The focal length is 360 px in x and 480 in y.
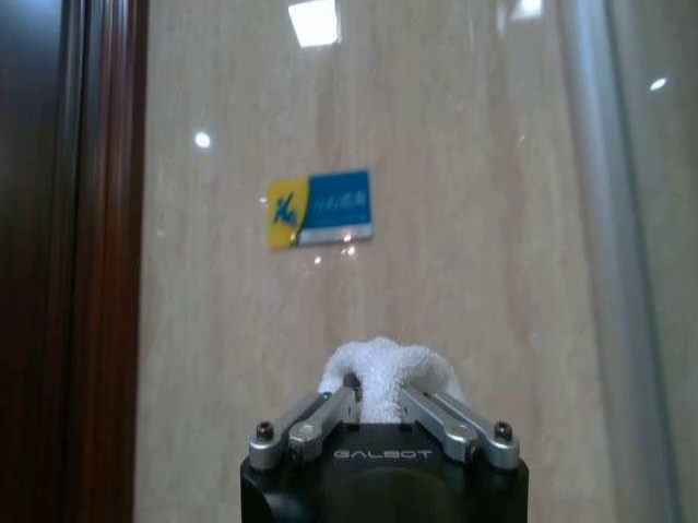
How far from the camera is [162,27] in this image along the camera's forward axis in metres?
0.474

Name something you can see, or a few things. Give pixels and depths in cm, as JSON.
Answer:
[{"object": "white wad", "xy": [382, 375], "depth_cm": 17.8}]

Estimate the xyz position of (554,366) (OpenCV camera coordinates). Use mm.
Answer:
(213, 82, 361)

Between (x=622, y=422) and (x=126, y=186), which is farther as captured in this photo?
(x=126, y=186)

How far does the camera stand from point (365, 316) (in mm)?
392

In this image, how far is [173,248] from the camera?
17.00 inches

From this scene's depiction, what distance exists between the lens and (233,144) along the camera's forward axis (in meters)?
0.441

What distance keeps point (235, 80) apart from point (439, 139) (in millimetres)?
263

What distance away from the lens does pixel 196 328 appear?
1.357ft

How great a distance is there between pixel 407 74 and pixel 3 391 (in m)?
0.590

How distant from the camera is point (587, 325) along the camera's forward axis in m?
0.362

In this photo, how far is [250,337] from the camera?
404mm

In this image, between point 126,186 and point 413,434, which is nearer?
point 413,434

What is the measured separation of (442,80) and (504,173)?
0.363ft

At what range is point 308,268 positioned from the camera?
408 mm

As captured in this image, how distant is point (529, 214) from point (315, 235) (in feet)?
0.788

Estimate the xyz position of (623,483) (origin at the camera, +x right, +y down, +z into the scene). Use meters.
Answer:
(0.262, 0.159, 0.330)

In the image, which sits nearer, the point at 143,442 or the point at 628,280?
the point at 628,280
